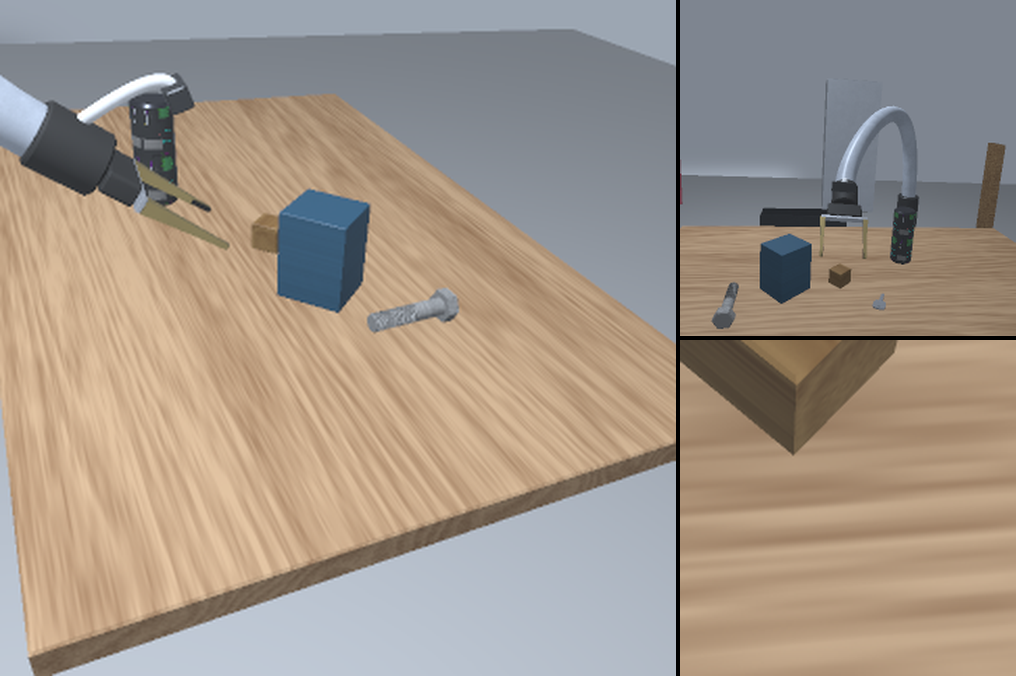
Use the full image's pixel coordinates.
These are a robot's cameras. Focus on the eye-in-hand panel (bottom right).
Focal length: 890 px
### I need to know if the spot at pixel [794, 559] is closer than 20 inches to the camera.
Yes

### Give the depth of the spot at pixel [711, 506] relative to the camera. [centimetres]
18.1 centimetres

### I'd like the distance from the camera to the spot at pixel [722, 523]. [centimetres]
18.0 centimetres

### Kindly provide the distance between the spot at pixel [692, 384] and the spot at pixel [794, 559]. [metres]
0.045 metres

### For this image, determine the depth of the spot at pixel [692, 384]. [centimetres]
19.0 centimetres

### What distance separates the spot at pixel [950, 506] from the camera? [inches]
7.3 inches

